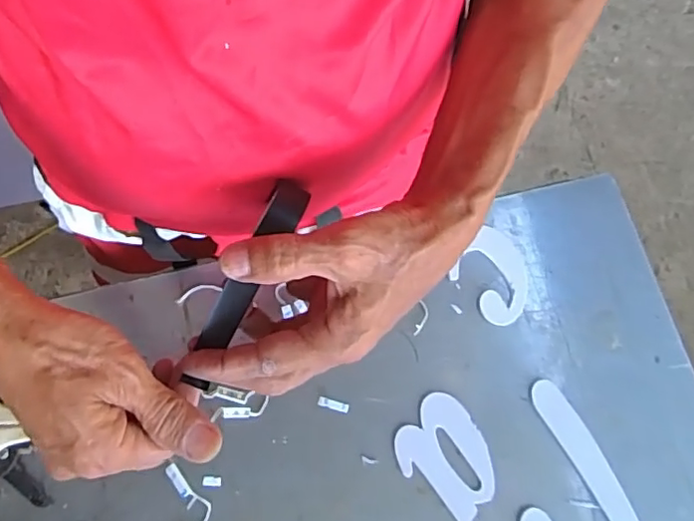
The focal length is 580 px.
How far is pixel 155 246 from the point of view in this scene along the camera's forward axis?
0.442 meters

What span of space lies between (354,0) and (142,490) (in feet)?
1.328

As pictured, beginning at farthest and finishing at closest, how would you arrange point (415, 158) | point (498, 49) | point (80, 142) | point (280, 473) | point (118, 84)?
1. point (280, 473)
2. point (415, 158)
3. point (498, 49)
4. point (80, 142)
5. point (118, 84)

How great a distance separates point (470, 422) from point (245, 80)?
36.0 centimetres

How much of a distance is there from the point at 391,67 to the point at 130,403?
22.2cm

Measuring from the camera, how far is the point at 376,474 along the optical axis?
1.627 feet

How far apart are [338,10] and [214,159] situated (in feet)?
0.319

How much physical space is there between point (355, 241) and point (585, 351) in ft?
1.111

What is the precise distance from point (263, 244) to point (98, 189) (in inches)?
5.03

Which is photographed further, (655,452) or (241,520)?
(655,452)

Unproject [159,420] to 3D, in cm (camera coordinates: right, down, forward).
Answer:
(-9.4, 7.9, 28.6)

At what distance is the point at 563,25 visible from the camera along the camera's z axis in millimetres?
328

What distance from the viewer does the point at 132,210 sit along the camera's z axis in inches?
13.39

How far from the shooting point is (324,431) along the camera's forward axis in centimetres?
49.7

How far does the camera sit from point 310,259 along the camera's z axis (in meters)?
0.284

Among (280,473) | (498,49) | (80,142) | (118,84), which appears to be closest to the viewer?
(118,84)

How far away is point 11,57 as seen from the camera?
27.6cm

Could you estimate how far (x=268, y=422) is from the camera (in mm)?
493

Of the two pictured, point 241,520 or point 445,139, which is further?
point 241,520

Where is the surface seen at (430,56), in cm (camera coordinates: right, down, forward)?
(4.7, -12.0, 34.2)

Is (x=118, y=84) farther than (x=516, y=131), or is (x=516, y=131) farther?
(x=516, y=131)

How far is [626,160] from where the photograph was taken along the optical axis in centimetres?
145.4

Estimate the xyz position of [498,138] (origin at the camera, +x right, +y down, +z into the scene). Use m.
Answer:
(0.079, -0.066, 0.322)
